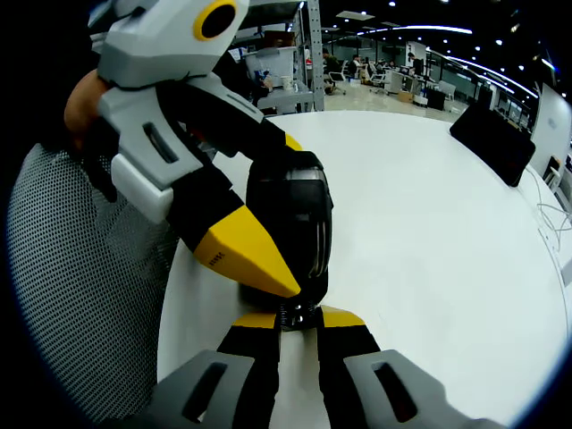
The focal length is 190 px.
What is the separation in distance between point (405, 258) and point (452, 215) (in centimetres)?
9.8

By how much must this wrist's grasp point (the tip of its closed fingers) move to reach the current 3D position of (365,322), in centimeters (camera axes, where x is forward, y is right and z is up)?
(-1.4, 4.6, -0.9)

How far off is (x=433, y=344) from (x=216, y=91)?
9.43 inches

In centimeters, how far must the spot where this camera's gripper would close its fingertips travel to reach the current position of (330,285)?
2.8

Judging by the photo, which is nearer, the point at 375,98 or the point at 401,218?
the point at 401,218

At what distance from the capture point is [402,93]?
3.003m

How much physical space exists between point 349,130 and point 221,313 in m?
0.341

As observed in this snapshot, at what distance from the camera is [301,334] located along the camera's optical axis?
0.366ft

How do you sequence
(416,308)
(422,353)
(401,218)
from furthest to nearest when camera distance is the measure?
(401,218)
(416,308)
(422,353)

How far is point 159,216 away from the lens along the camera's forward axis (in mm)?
61

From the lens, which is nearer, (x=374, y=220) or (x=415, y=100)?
(x=374, y=220)

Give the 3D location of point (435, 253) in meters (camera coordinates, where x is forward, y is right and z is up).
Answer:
(0.137, 0.131, -0.031)

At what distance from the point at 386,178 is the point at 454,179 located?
0.128 m

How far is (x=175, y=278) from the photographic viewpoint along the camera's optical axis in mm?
146

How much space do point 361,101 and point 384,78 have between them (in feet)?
5.770

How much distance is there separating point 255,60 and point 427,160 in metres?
1.039

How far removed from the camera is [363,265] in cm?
14.1

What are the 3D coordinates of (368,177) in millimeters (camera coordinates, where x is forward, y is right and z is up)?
(215, 92, 52)

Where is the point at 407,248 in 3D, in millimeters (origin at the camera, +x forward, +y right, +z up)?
(145, 102, -25)

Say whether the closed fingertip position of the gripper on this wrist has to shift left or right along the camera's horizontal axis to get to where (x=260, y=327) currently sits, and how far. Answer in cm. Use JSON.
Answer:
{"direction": "left", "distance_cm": 2.0}

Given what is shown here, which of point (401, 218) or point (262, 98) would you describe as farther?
point (262, 98)

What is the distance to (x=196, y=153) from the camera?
2.80 inches

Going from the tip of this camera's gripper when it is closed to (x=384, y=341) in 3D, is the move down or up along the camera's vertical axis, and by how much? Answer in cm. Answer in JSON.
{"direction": "down", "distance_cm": 2.1}

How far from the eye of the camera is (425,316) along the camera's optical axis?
103mm

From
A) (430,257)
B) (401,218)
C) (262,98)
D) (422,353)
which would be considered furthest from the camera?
(262,98)

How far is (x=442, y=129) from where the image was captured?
1.140 ft

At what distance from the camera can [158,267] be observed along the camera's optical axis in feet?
0.504
